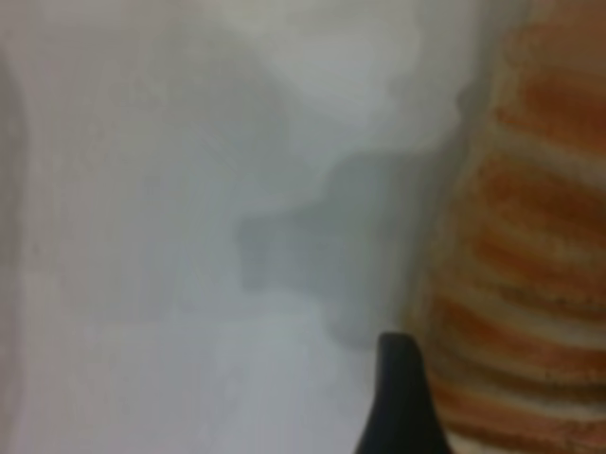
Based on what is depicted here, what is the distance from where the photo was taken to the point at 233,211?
5.67 inches

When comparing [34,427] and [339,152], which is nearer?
[339,152]

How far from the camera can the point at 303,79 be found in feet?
0.43

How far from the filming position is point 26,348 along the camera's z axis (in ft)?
0.53

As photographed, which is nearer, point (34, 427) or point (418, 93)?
point (418, 93)

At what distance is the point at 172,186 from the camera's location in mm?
142

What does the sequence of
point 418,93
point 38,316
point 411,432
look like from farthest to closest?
point 38,316 → point 418,93 → point 411,432

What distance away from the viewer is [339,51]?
0.421ft

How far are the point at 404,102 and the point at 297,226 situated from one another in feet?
0.13

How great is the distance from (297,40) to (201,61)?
0.87 inches

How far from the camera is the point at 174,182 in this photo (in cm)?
14.1

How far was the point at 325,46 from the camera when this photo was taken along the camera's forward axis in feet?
0.42

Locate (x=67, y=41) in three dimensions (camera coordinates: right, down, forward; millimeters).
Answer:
(-51, -42, 129)

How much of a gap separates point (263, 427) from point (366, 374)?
1.39 inches

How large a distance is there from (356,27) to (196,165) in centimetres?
4.9

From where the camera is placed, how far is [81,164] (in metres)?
0.14

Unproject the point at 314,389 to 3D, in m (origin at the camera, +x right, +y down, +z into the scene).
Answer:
(0.005, 0.045, 0.164)

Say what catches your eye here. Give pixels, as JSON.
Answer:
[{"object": "striped bread", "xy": [529, 245]}]
